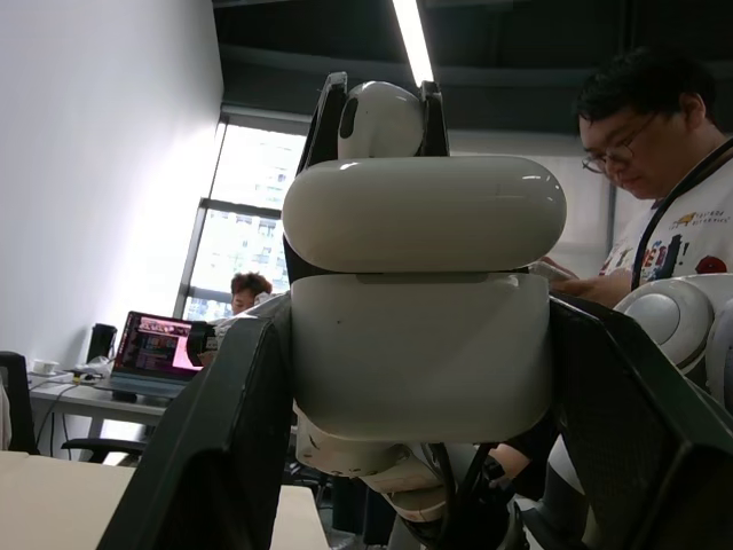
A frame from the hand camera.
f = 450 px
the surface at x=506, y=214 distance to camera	8.0 centimeters
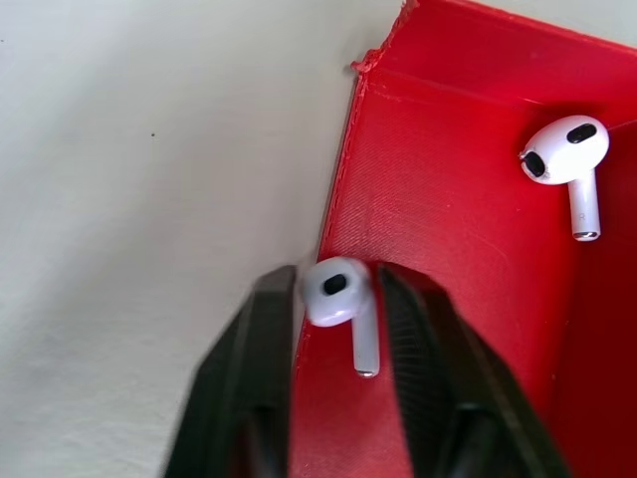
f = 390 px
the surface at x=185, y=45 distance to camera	11.2 centimeters
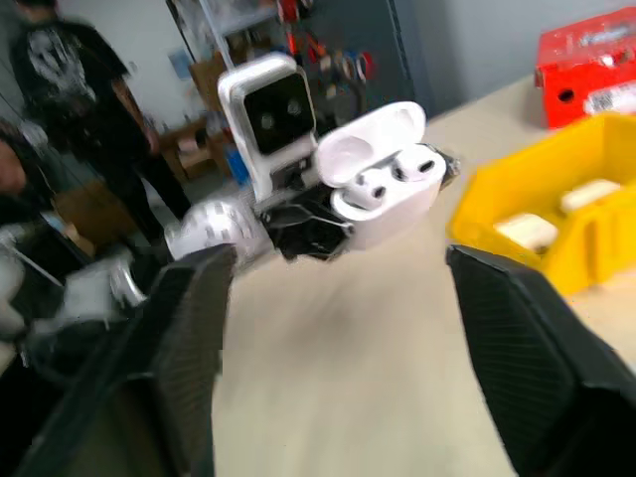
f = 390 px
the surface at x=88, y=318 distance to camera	30.9 centimeters
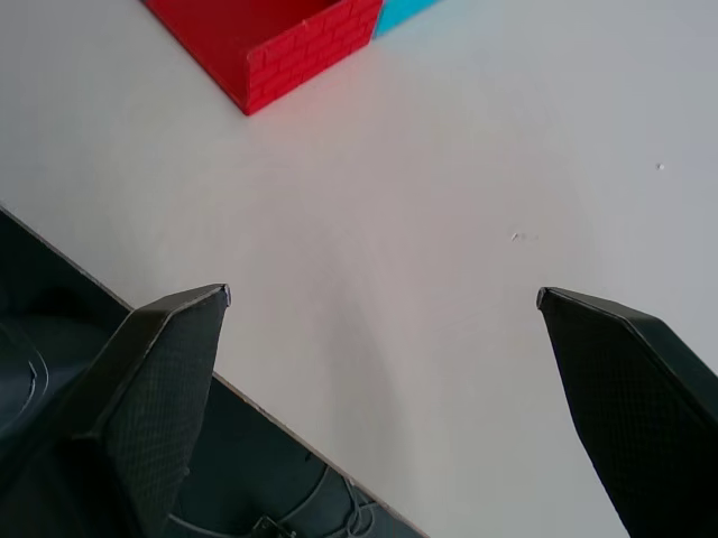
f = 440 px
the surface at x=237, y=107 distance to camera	19.8 centimeters
